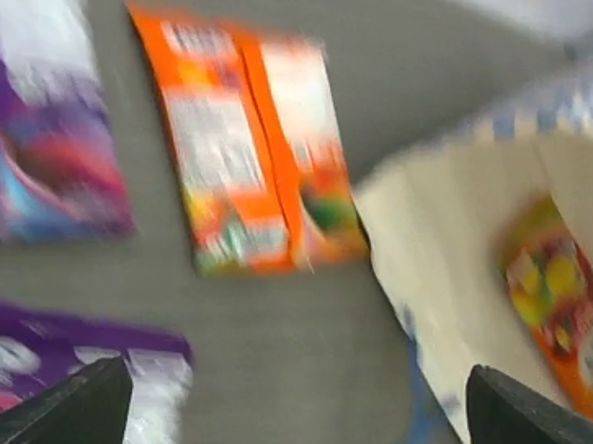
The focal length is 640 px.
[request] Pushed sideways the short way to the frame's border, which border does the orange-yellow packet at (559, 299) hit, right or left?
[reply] Right
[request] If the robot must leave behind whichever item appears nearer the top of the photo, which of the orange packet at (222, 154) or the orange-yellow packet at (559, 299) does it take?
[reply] The orange-yellow packet
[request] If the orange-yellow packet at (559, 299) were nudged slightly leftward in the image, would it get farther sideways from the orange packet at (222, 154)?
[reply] No
